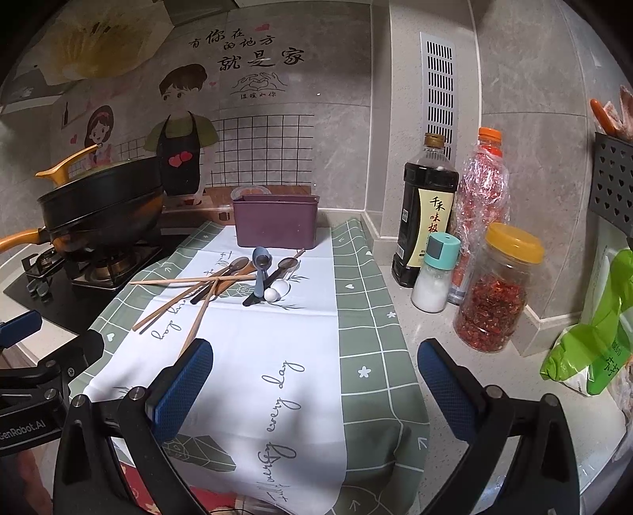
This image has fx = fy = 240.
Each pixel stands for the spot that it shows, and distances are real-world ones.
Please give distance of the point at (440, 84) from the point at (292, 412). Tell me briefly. 553 millimetres or so.
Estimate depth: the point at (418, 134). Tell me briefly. I'd estimate 369 millimetres.
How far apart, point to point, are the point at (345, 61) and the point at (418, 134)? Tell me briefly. Roughly 310 millimetres.
